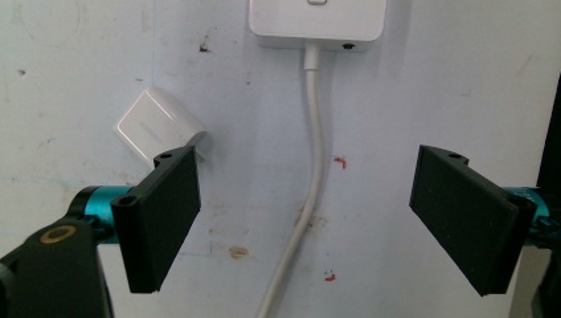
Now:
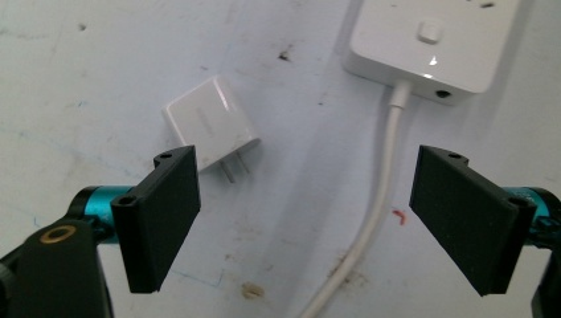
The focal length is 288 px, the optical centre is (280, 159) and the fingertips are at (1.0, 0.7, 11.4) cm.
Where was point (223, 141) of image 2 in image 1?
[170, 144]
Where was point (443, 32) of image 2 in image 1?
out of view
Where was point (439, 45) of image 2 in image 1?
[329, 3]
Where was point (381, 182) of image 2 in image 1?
[316, 138]
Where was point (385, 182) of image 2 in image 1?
[319, 138]
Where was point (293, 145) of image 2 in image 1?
[235, 126]
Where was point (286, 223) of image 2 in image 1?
[249, 192]
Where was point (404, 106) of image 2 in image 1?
[317, 68]
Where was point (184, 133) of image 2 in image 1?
[137, 144]
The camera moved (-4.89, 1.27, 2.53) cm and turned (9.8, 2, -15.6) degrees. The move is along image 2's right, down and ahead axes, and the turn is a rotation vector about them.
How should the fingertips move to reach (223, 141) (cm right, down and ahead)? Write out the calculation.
Match in image 1: (170, 144)
Lens distortion: small
With the camera's turn undone = (170, 144) rotated by (-9.8, -2, 15.6) degrees = (160, 162)
Shift in x = 160 - 223 = -63 px
Pixels from centre = 160 - 280 = -120 px
Depth = (focal length * move right - pixels from centre * move ahead) / shift = (288 * (-4.89) - (-120) * 2.53) / (-63) = (-1408.32 - (-303.6)) / (-63) = -1104.72 / (-63) = 17.5 cm
Right of the camera = (x - centre x) * depth / focal length = (223 - 280) * 17.5 / 288 = -3.5 cm
Down from the camera = (y - centre y) * depth / focal length = (141 - 159) * 17.5 / 288 = -1.1 cm
Offset = (right, down, depth) - fingertips = (-3.5, -1.1, 17.5) - (1.0, 0.7, 11.4) = (-4.5, -1.8, 6.1) cm
Between the fingers? no
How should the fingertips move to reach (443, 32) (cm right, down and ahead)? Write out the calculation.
Match in image 1: out of view, so can't triangulate
Depth: about 16.9 cm
Right of the camera = (x - centre x) * depth / focal length = (443 - 280) * 16.9 / 288 = 9.6 cm
Down from the camera = (y - centre y) * depth / focal length = (32 - 159) * 16.9 / 288 = -7.5 cm
Offset = (right, down, depth) - fingertips = (9.6, -7.5, 16.9) - (1.0, 0.7, 11.4) = (8.6, -8.2, 5.5) cm
Between the fingers? no
